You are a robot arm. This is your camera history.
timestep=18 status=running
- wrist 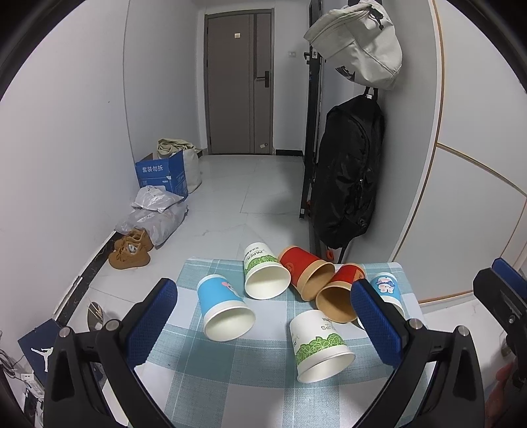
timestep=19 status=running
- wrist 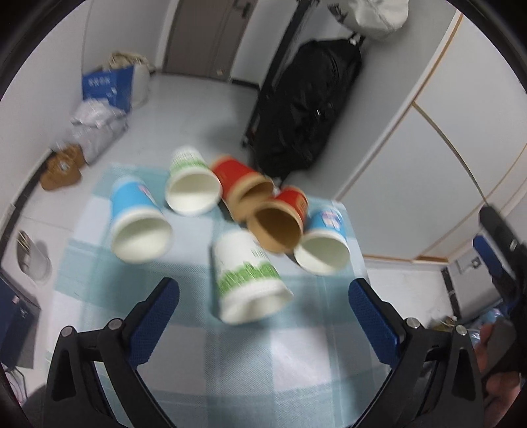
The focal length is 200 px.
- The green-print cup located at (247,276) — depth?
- 6.6 inches
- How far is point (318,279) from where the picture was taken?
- 10.3 inches
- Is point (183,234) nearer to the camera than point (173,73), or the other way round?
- point (183,234)
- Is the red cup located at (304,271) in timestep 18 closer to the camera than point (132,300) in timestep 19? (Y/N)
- N
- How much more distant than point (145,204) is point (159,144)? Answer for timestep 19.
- 29.6 inches
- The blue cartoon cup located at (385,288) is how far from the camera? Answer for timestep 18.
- 9.5 inches
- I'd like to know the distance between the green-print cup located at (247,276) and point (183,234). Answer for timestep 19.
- 4.5 inches
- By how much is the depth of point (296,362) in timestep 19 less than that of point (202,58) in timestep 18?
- 59.8 inches
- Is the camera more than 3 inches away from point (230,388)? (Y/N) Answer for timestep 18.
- Y
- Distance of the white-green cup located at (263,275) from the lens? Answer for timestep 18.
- 12.0 inches
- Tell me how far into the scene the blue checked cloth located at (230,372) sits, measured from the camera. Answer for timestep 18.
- 8.1 inches
